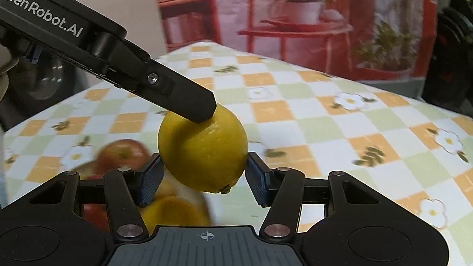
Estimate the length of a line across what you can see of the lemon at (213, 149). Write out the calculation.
Actual span ≈ 4.7 cm
Opposite edges: (161, 157), (247, 144)
Apparent span = √((247 − 161)² + (157 − 144)²) = 87 px
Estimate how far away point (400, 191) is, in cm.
18.3
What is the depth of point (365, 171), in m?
0.221
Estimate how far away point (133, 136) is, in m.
0.343
